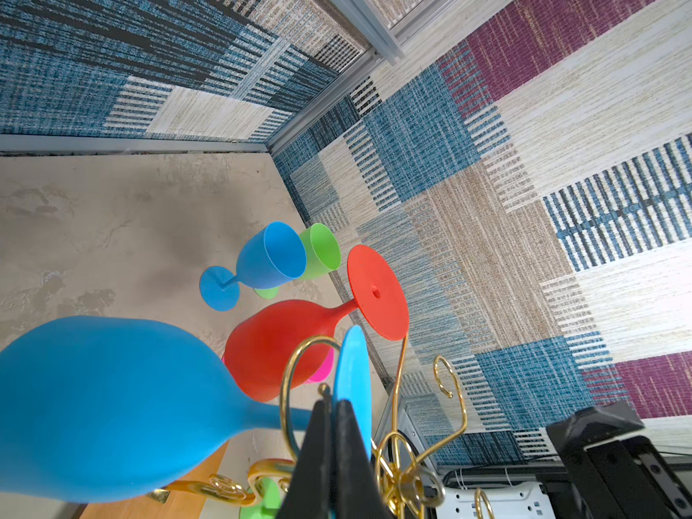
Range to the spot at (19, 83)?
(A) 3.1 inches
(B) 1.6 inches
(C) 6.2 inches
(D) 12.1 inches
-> D
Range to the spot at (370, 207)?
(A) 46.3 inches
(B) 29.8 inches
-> B
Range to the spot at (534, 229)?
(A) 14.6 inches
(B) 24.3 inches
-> B
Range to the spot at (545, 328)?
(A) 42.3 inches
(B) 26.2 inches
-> B
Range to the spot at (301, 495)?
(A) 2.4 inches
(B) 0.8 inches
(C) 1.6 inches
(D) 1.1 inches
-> A
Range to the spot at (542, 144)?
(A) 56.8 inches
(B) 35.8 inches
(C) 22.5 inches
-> C
